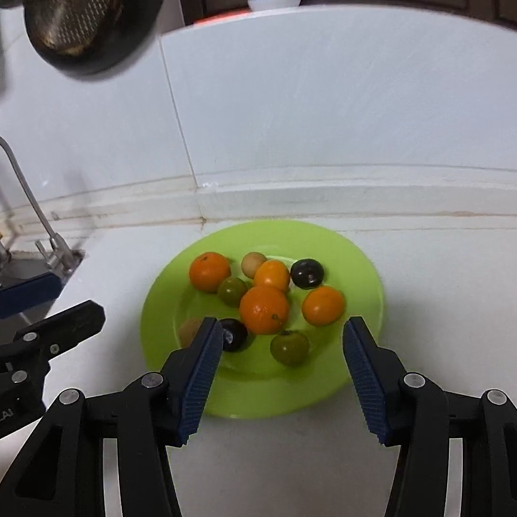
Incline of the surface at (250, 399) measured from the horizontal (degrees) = 15
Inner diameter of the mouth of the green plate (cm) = 20
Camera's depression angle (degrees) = 42
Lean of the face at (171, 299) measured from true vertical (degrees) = 73
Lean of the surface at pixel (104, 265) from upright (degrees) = 90
